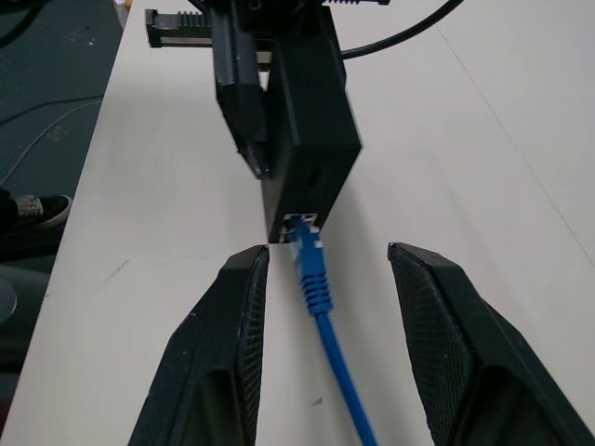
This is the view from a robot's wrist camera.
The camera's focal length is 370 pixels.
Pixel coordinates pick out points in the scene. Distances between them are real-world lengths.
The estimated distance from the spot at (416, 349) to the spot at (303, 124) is 71 mm.
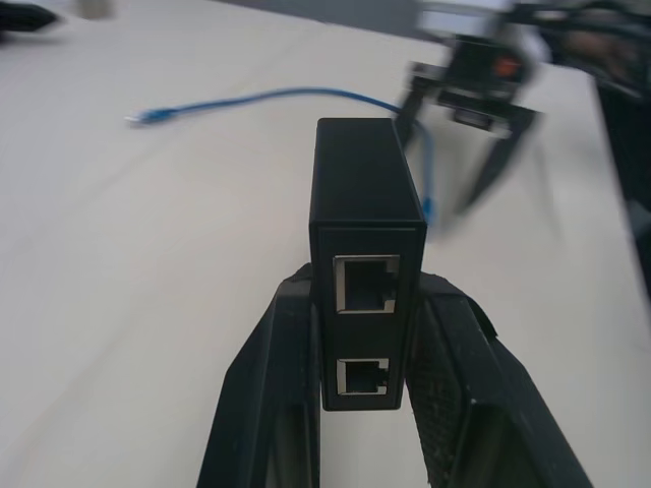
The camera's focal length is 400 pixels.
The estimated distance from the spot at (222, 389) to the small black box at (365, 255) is 33 mm.
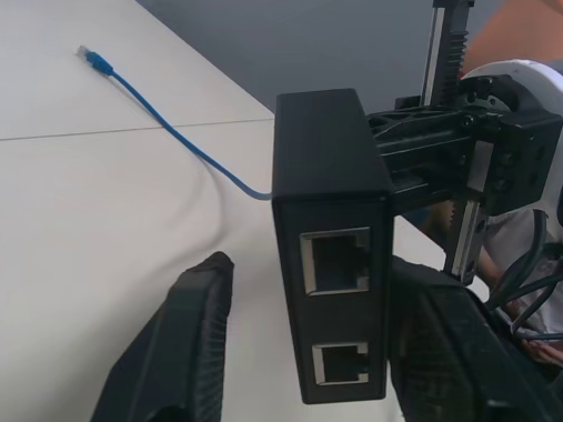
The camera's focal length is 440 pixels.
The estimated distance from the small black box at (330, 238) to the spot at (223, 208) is 281 mm.
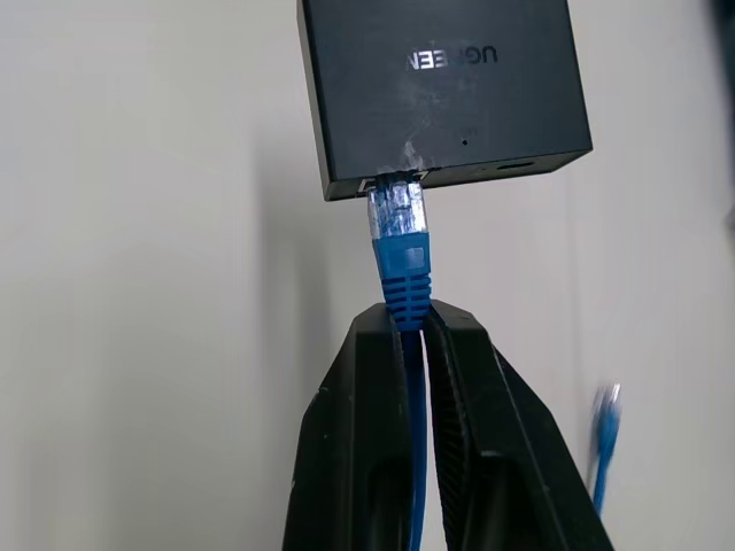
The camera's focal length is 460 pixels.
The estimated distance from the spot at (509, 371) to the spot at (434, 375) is 13 mm.
